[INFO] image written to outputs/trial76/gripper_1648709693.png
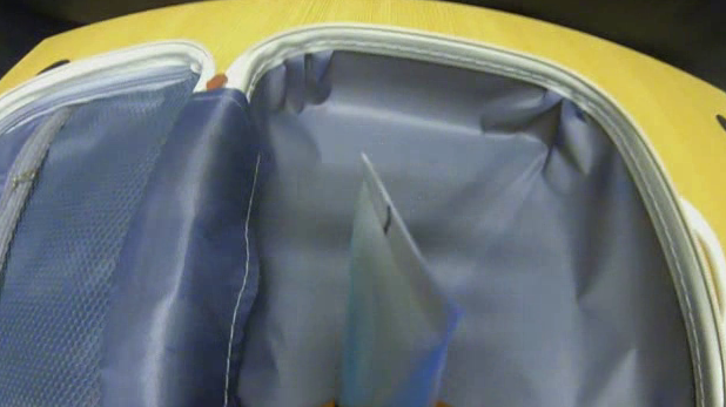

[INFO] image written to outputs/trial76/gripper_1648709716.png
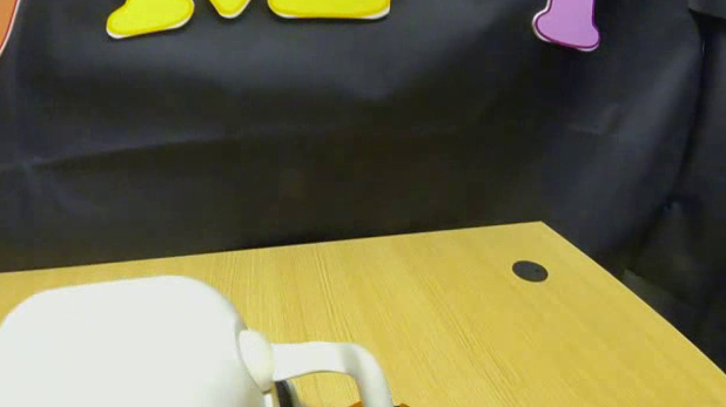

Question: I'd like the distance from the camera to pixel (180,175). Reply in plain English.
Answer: 0.433m or so.

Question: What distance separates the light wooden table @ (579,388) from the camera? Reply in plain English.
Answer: The camera is 0.279m from the light wooden table @ (579,388).

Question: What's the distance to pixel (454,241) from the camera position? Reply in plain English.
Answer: Somewhere near 0.551m.

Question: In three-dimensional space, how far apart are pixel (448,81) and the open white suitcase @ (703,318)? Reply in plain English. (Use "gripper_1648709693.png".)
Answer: I'd say 0.194m.

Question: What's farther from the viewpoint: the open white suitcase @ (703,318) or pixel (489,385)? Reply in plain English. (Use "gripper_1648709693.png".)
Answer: I'd go with pixel (489,385).

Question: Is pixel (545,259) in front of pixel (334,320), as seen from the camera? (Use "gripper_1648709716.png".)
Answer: no

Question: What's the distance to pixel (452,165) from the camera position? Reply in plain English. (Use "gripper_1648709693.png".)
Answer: About 0.217m from the camera.

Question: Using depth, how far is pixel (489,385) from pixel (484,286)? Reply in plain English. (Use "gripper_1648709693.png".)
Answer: About 0.056m.

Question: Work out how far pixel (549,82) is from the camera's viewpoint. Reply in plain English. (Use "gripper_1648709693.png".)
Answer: I'd say 0.198m.

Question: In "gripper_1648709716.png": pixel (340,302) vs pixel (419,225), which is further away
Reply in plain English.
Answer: The farther one is pixel (419,225).

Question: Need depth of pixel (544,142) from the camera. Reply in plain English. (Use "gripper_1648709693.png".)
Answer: 0.225m, roughly.

